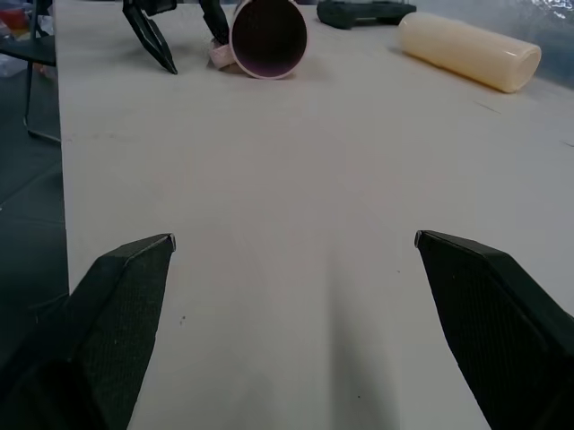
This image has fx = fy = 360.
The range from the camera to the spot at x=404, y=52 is 20 in.
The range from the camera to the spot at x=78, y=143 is 10 in.
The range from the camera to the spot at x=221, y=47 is 14 in.
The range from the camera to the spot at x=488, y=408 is 3 in.
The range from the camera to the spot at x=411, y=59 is 19 in.
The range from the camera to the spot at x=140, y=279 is 3 in.
